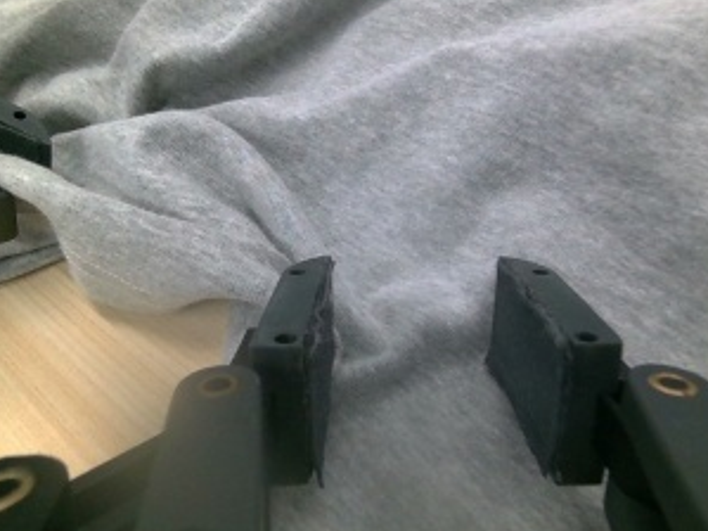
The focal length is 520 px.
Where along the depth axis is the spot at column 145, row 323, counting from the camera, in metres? Somewhere near 0.141 metres.
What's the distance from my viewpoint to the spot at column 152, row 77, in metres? About 0.164 metres.
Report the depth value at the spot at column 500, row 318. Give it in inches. Close to 3.5 inches.
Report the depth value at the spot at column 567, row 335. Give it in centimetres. About 6.7 centimetres from the camera.
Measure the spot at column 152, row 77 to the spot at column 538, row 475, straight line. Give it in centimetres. 15.5 centimetres
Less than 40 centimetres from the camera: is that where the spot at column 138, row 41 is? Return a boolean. True
